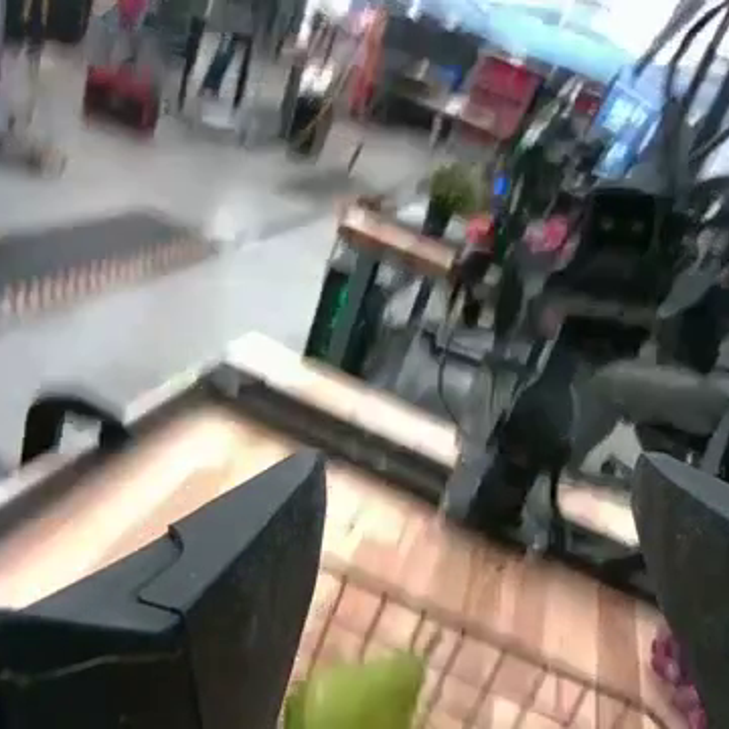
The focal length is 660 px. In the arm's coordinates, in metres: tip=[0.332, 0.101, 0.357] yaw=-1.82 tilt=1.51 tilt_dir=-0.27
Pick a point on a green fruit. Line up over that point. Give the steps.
Green fruit: pixel (359, 697)
Where the gripper would land: below the picture
Offset right in the picture ≈ 0.038 m
Offset up in the picture ≈ 0.191 m
Picture right, in the arm's axes = (cos(yaw), sin(yaw)) = (cos(-1.82), sin(-1.82)) = (-0.247, -0.969)
Picture up, in the arm's axes = (-sin(yaw), cos(yaw)) = (0.969, -0.247)
Move = offset right · picture right + offset up · picture up = 0.038 · (-0.247, -0.969) + 0.191 · (0.969, -0.247) = (0.176, -0.084) m
Goal = tip + move = (0.332, 0.101) + (0.176, -0.084) = (0.508, 0.017) m
Length of the move = √(0.176² + (-0.084)²) = 0.195 m
Lined up before moving (within 0.02 m)? 0.195 ≥ 0.02, so no
